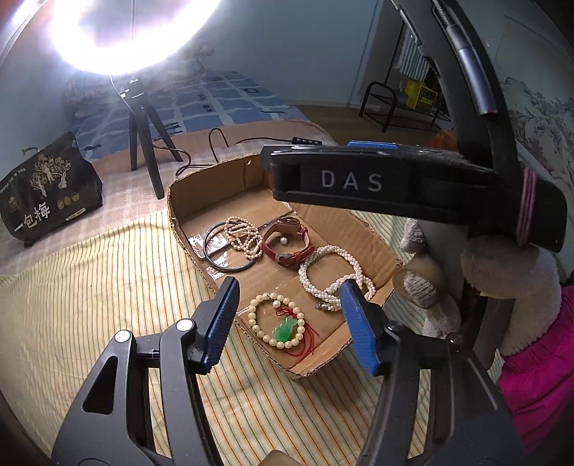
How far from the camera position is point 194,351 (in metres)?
0.07

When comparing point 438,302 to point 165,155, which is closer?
point 438,302

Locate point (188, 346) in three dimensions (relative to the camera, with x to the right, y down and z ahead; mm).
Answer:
(-37, 44, 67)

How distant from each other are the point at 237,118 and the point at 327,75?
1513 mm

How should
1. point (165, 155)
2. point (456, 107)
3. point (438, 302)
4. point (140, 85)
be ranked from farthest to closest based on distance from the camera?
point (165, 155)
point (140, 85)
point (438, 302)
point (456, 107)

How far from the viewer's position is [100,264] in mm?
222

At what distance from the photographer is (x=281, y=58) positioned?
4.432ft

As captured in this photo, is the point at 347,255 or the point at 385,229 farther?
the point at 385,229

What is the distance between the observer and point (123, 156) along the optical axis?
391mm

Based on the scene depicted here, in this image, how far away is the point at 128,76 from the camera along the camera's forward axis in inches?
8.16

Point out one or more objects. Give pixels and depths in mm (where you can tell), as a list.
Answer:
- brown leather watch (287, 244): 292 mm
- green pendant (286, 330): 208 mm
- shallow cardboard box (377, 247): 247 mm
- white pearl necklace (334, 278)
- dark bangle (215, 251)
- tripod (144, 143): 283 mm

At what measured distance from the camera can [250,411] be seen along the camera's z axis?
0.510ft

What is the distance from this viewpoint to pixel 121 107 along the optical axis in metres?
0.65

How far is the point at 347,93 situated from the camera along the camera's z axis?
1810 millimetres

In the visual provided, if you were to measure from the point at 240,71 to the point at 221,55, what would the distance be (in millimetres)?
203

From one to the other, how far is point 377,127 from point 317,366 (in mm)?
1944

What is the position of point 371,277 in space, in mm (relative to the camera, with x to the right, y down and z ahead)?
(108, 66, 265)

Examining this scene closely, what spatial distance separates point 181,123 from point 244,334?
0.60 metres
